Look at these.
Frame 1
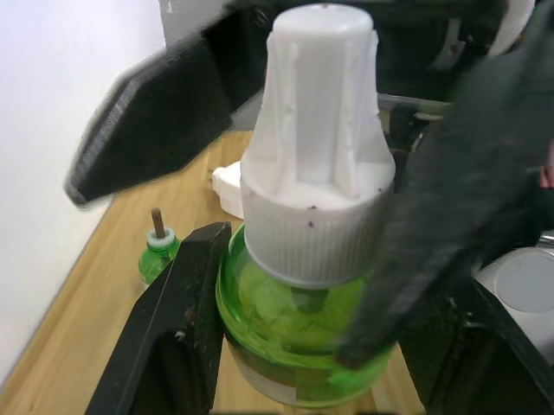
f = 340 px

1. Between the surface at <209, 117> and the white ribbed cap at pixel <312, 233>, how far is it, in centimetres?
5.0
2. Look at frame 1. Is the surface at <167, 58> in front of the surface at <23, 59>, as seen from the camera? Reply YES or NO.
YES
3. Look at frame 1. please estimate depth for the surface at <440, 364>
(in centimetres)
6.3
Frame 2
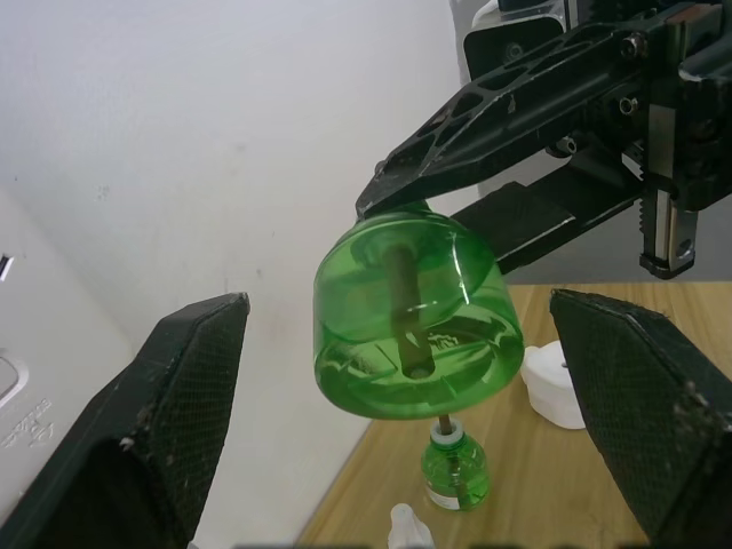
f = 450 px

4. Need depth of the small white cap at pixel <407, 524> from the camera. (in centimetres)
26.1
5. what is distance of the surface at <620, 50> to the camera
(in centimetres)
10.4
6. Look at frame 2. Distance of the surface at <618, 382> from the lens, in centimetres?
7.6
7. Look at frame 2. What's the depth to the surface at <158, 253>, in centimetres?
24.1
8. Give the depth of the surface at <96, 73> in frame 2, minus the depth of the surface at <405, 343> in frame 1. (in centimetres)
14.4
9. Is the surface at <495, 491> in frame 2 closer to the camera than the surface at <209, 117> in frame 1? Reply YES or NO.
NO
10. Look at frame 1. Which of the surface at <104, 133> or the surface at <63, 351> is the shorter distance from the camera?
surface at <104, 133>
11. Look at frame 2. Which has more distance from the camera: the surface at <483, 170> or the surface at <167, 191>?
surface at <167, 191>
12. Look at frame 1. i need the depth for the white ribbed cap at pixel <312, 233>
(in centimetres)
5.5
